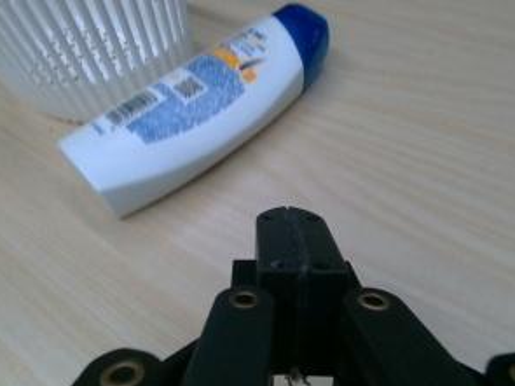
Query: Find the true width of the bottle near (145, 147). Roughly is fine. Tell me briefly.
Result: The bottle near (145, 147) is approximately 53 millimeters in width.
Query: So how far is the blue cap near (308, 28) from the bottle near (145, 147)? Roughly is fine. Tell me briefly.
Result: The estimated distance from the bottle near (145, 147) to the blue cap near (308, 28) is 121 millimeters.
